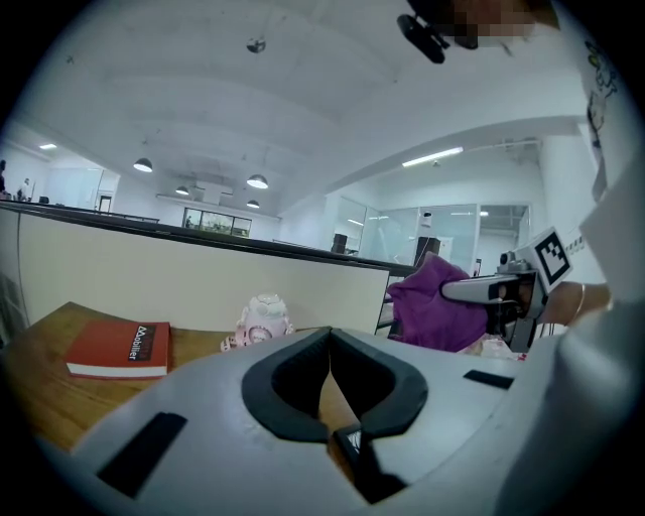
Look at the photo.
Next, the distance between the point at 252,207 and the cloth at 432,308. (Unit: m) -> Roughly 6.119 m.
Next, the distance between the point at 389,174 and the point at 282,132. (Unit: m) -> Roughly 2.975 m.
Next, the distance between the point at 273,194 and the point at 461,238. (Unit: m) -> Roughly 5.833 m.
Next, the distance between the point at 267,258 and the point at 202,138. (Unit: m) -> Roughly 4.637 m.
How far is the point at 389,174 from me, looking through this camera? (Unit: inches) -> Around 149.0 in.
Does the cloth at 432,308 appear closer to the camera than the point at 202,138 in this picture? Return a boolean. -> True
